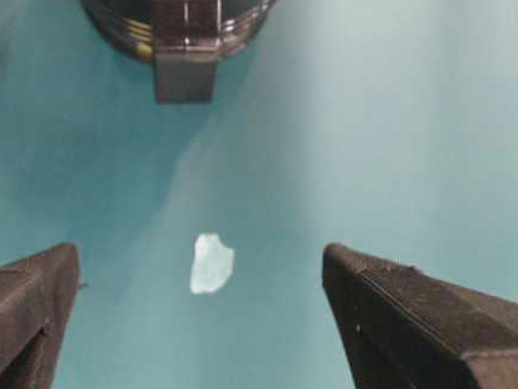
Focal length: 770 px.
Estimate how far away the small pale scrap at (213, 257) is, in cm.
22.6
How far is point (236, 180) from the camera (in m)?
0.236
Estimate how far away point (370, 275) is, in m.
0.136
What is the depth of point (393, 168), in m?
0.240
